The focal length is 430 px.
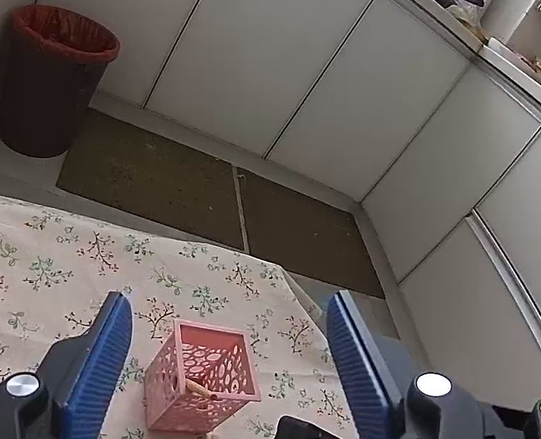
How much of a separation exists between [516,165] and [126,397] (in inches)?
40.14

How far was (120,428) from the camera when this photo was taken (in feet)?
1.199

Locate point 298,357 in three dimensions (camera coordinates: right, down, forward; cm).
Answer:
(4.1, 18.8, 56.9)

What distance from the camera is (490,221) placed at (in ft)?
3.320

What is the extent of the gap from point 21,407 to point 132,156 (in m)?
1.124

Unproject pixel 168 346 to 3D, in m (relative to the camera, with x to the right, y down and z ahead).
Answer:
(-0.094, 0.120, 0.387)

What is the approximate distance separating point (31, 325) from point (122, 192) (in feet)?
2.137

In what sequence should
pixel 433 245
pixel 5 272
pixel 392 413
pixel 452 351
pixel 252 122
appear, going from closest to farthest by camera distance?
pixel 392 413
pixel 5 272
pixel 452 351
pixel 433 245
pixel 252 122

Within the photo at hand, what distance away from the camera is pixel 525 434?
7.6 centimetres

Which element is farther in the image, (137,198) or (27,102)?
(137,198)

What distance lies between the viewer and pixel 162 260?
1.767 feet

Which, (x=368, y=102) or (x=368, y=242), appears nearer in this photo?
(x=368, y=102)

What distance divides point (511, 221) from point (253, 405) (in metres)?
0.805

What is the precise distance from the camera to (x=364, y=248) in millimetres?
1468

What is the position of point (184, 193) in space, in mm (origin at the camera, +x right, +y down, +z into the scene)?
(-229, -69, 1141)

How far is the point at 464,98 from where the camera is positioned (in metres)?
1.199

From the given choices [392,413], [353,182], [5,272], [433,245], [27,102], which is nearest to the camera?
[392,413]

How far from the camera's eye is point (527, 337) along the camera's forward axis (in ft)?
2.684

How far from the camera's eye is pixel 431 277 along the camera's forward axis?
113.6 centimetres

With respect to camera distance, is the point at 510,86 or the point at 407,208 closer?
the point at 510,86

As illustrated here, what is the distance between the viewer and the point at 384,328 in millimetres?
1205

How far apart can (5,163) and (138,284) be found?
597 mm

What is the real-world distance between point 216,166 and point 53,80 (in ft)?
2.039
